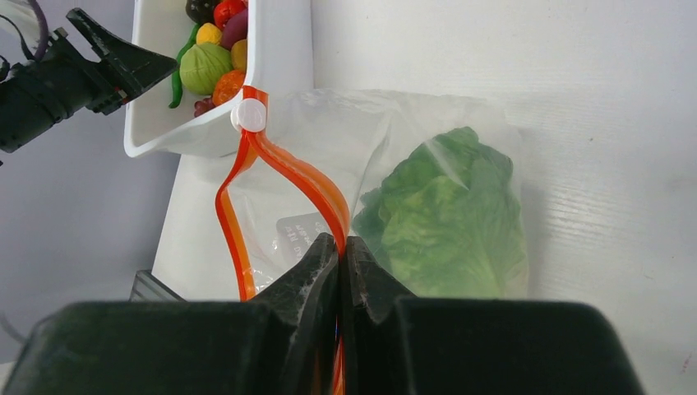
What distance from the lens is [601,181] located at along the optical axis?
31.8 centimetres

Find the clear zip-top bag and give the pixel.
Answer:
[370,148]

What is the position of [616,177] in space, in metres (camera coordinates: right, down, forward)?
(0.241, -0.016, 0.312)

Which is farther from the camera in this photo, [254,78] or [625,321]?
[254,78]

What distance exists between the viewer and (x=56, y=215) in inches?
25.33

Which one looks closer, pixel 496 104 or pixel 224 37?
pixel 496 104

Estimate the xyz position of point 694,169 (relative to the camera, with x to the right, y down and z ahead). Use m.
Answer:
(0.282, -0.021, 0.284)

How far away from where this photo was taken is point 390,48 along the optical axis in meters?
0.472

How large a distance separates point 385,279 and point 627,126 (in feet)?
1.101

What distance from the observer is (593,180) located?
322mm

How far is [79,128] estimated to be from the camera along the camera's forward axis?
63.5cm

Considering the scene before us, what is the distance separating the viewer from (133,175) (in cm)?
72.0

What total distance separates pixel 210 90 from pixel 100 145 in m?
0.252

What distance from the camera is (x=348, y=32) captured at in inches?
20.46

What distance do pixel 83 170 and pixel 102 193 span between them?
5.5cm

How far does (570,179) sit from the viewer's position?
332 millimetres

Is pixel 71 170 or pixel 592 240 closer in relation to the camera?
pixel 592 240

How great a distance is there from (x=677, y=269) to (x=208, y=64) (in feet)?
2.119
